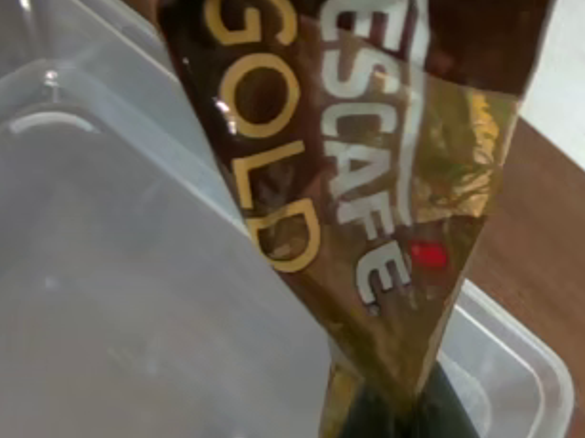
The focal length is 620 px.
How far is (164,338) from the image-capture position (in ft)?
1.110

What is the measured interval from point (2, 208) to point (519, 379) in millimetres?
274

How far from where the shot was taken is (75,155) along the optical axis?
0.369m

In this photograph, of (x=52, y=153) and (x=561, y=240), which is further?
(x=561, y=240)

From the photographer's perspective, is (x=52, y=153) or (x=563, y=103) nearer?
(x=52, y=153)

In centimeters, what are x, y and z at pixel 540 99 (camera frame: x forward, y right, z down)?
(41.0, 17.4, -8.4)

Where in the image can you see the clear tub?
(31, 267)

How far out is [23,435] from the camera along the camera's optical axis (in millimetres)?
314

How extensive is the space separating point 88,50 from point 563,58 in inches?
11.09

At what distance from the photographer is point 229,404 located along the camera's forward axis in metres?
0.330

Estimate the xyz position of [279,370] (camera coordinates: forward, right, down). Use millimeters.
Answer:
(339, -5, 79)

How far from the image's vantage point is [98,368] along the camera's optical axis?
0.329 m

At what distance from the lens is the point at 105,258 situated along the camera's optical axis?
1.150 feet

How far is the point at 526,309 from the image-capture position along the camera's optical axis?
376 mm

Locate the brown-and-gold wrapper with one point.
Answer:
(374, 77)

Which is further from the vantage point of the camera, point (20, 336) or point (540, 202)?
point (540, 202)

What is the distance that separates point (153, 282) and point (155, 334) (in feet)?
0.089

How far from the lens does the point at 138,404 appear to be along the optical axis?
32.5 cm
